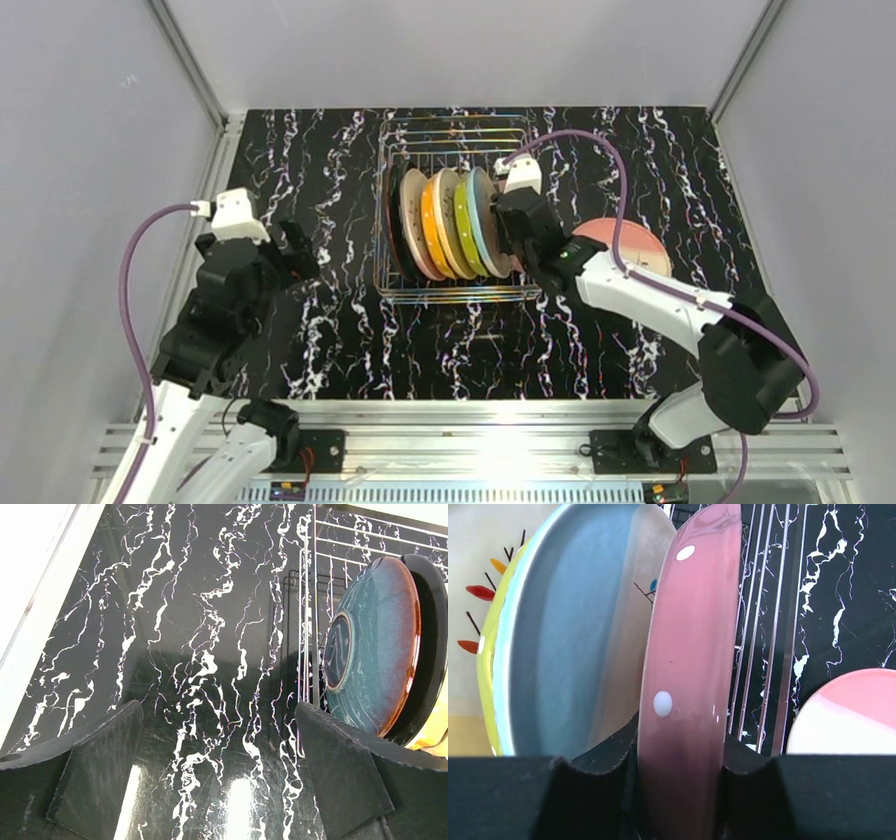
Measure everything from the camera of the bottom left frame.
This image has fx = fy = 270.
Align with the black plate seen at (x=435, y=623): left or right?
right

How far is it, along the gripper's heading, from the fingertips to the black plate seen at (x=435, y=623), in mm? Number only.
94

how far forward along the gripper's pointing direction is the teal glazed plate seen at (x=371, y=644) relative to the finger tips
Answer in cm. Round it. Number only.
10

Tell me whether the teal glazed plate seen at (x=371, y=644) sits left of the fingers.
No.

